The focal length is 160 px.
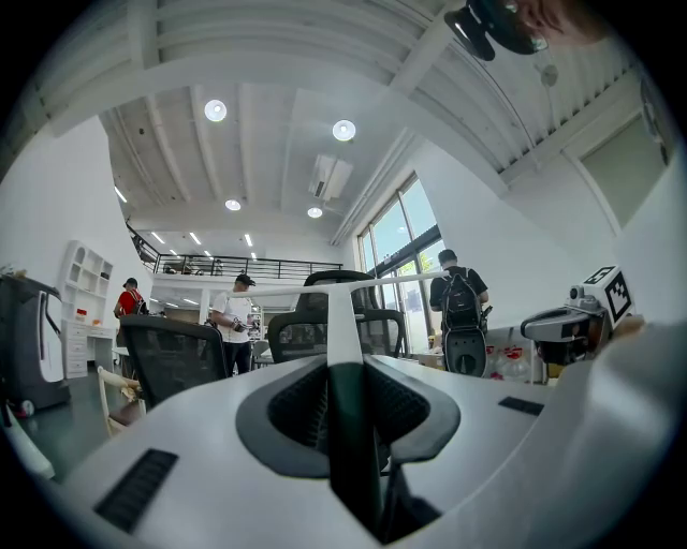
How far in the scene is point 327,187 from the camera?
4.570 meters

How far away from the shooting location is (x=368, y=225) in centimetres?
544.8

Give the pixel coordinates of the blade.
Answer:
(269,291)

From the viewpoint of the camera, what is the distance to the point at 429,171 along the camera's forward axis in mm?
2710

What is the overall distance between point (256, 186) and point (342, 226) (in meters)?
3.539

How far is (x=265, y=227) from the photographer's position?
6.005m

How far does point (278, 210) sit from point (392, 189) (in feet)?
15.102

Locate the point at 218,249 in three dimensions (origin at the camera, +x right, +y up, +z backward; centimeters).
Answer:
(-554.3, 120.7, -623.4)

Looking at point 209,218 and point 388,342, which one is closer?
point 388,342

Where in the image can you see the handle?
(341,334)

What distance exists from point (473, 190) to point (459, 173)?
458 mm

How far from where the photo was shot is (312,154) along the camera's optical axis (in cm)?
400.8

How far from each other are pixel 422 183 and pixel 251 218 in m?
6.078

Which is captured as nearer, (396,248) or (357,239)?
(396,248)

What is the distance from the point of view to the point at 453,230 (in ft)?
7.655

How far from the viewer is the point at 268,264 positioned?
5796 mm

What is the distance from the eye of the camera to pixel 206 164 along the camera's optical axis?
11.906 ft

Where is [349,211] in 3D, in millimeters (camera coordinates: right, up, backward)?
(268, 2150, -5177)

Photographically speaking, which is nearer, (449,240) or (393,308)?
(449,240)
